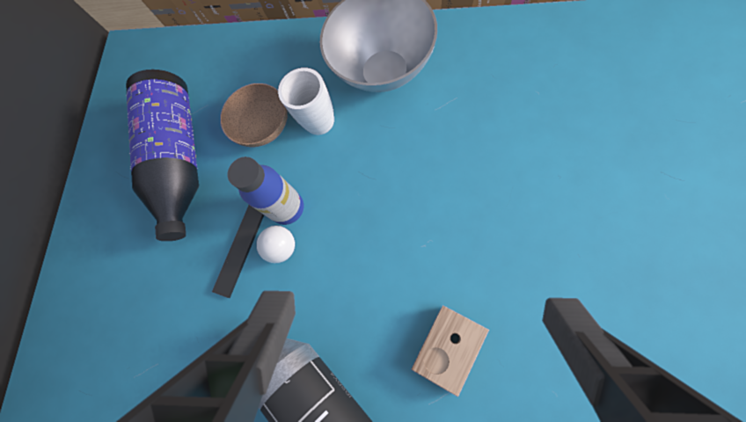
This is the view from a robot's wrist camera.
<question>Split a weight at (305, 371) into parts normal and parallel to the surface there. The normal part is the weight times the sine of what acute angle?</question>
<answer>45°.</answer>
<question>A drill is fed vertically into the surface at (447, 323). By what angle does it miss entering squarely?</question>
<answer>0°.</answer>
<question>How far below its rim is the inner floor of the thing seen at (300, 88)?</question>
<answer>65 mm.</answer>
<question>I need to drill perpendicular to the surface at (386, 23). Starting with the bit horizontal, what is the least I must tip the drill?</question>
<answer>32°.</answer>
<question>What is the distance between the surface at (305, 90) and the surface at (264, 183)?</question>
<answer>145 mm.</answer>
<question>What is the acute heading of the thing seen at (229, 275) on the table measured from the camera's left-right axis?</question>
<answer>71°.</answer>
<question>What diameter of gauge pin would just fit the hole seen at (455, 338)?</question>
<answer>10 mm.</answer>
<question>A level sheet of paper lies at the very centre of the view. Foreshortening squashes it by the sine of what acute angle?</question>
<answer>71°.</answer>
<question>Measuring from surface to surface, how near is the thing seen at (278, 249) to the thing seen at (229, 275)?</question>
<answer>19 mm.</answer>
